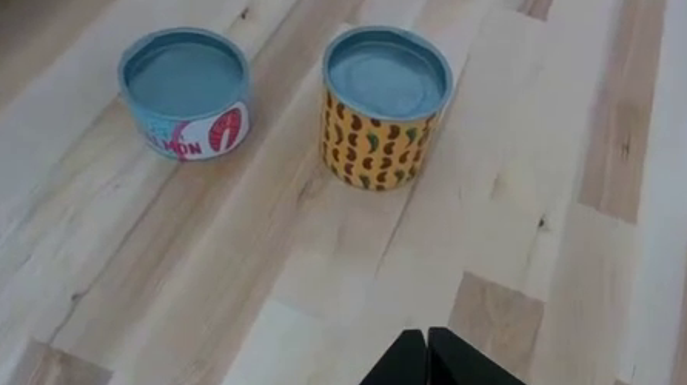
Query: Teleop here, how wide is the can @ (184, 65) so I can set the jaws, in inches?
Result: roughly 2.4 inches
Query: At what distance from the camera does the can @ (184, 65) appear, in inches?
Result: roughly 10.4 inches
